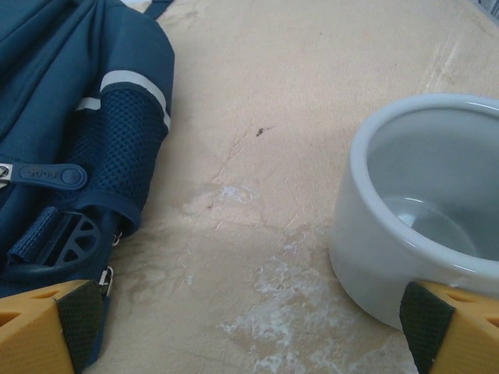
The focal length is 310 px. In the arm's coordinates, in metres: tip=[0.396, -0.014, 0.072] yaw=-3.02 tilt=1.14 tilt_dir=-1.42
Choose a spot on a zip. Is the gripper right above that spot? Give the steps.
Zip: at (68, 177)
Where the gripper would land: (259, 338)
Error right in the picture ≈ -0.087 m
Error up in the picture ≈ 0.060 m
Picture right, in the arm's axes = (cos(yaw), sin(yaw)) = (cos(-3.02), sin(-3.02)) = (-0.993, -0.121)
Picture up, in the arm's axes = (-sin(yaw), cos(yaw)) = (0.121, -0.993)
Move = error right × picture right + error up × picture up = -0.087 × (-0.993, -0.121) + 0.060 × (0.121, -0.993) = (0.094, -0.049) m
New position = tip + move = (0.396, -0.014) + (0.094, -0.049) = (0.490, -0.063) m
Length of the move = √(0.094² + (-0.049)²) = 0.106 m
Lined up (within 0.02 m)? 0.106 ≥ 0.02, so no
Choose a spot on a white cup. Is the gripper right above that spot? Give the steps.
White cup: at (416, 217)
Where the gripper would land: (259, 338)
Error right in the picture ≈ 0.084 m
Error up in the picture ≈ 0.055 m
Picture right, in the arm's axes = (cos(yaw), sin(yaw)) = (cos(-3.02), sin(-3.02)) = (-0.993, -0.121)
Picture up, in the arm's axes = (-sin(yaw), cos(yaw)) = (0.121, -0.993)
Move = error right × picture right + error up × picture up = 0.084 × (-0.993, -0.121) + 0.055 × (0.121, -0.993) = (-0.077, -0.065) m
New position = tip + move = (0.396, -0.014) + (-0.077, -0.065) = (0.319, -0.079) m
Length of the move = √((-0.077)² + (-0.065)²) = 0.101 m
Lined up (within 0.02 m)? 0.101 ≥ 0.02, so no
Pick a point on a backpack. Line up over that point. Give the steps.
Backpack: at (87, 64)
Where the gripper would land: (259, 338)
Error right in the picture ≈ -0.100 m
Error up in the picture ≈ 0.142 m
Picture right, in the arm's axes = (cos(yaw), sin(yaw)) = (cos(-3.02), sin(-3.02)) = (-0.993, -0.121)
Picture up, in the arm's axes = (-sin(yaw), cos(yaw)) = (0.121, -0.993)
Move = error right × picture right + error up × picture up = -0.100 × (-0.993, -0.121) + 0.142 × (0.121, -0.993) = (0.116, -0.129) m
New position = tip + move = (0.396, -0.014) + (0.116, -0.129) = (0.512, -0.143) m
Length of the move = √(0.116² + (-0.129)²) = 0.173 m
Lined up to begin with (within 0.02 m)? 0.173 ≥ 0.02, so no
